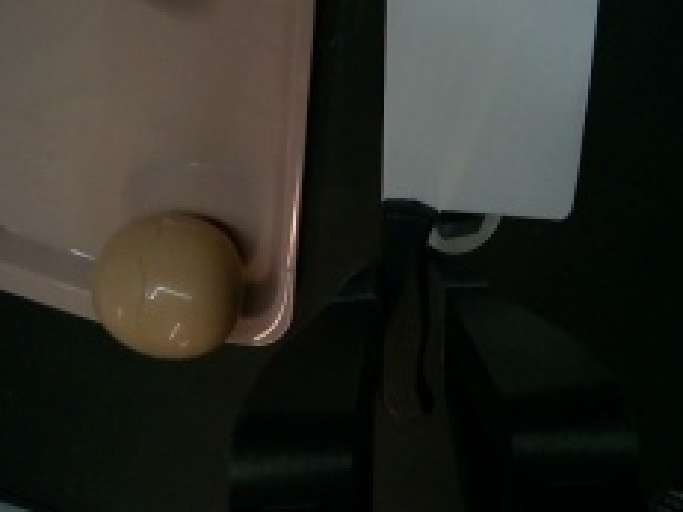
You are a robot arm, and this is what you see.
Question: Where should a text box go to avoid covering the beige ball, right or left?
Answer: right

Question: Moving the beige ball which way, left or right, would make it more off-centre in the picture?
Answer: left

